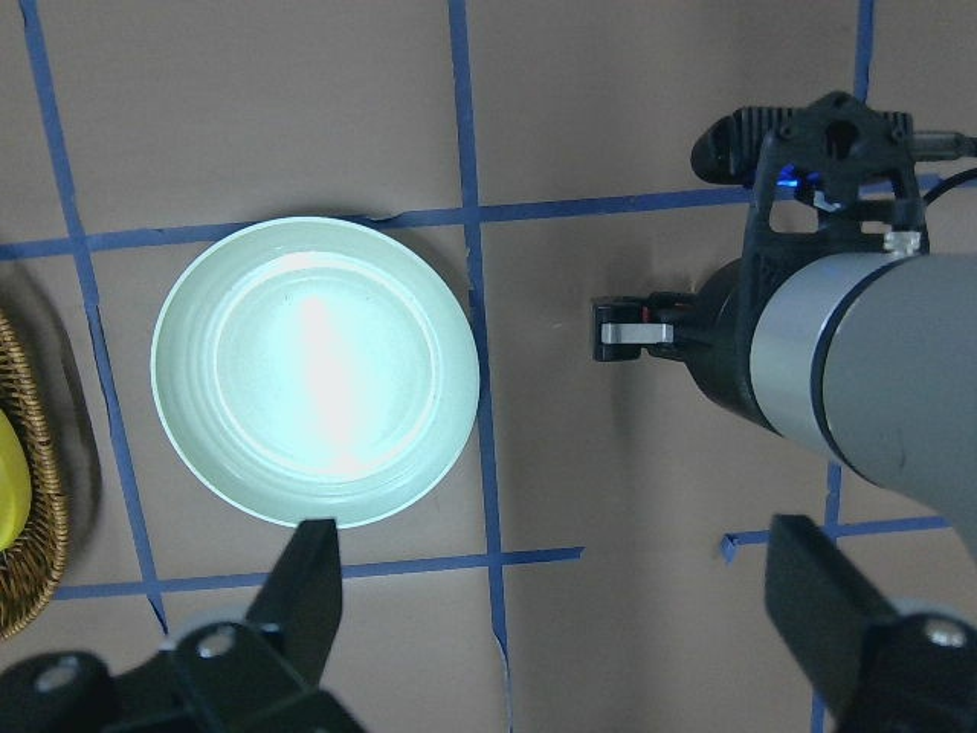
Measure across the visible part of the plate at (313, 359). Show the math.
True span ≈ 19.6 cm
Opposite edges: (151, 371), (477, 371)
Span in the image = 477 - 151 = 326 px
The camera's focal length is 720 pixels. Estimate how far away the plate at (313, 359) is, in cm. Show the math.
Distance = focal length · true span / span in the image = 720 · 19.6 / 326 = 43.3 cm
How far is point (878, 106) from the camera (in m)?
0.43
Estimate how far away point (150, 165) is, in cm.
42.0
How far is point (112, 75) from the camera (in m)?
0.41
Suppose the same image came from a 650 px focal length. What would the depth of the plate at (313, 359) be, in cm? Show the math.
Distance = focal length · true span / span in the image = 650 · 19.6 / 326 = 39.1 cm
